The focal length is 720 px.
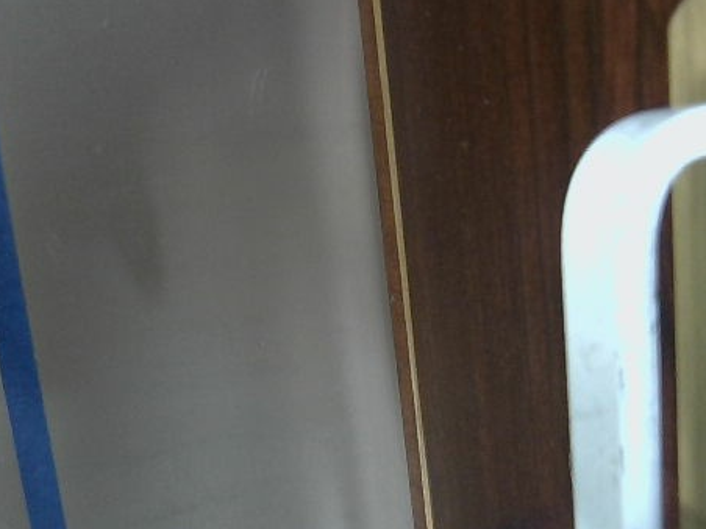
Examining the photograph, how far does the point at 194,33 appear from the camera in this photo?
0.759 ft

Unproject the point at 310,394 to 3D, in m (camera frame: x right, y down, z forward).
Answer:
(-0.015, 0.047, 0.258)

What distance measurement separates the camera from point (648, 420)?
111 mm

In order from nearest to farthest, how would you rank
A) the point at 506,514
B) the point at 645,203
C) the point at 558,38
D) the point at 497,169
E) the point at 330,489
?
the point at 645,203 → the point at 558,38 → the point at 497,169 → the point at 506,514 → the point at 330,489

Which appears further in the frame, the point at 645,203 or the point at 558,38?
the point at 558,38

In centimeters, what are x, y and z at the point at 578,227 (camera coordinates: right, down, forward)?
(3.4, -0.6, 11.1)

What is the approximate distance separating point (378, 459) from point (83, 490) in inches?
4.15

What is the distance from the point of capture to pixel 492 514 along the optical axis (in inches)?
8.87

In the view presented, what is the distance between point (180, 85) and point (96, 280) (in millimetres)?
67

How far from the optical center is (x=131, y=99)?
0.23m

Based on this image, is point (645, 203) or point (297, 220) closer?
point (645, 203)

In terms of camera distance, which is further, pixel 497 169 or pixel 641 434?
pixel 497 169

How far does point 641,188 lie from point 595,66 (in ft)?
0.19

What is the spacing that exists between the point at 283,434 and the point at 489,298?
0.312 feet

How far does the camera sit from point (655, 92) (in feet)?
0.46

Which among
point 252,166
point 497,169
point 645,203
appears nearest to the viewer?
point 645,203

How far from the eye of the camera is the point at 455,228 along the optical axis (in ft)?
0.72

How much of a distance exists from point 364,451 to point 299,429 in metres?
0.03

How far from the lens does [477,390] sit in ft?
0.73

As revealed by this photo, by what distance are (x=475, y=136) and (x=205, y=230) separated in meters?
0.09

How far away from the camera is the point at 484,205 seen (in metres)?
0.20

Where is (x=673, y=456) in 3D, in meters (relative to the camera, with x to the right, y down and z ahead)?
(0.063, 0.038, 0.142)

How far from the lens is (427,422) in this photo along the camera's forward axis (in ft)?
0.84
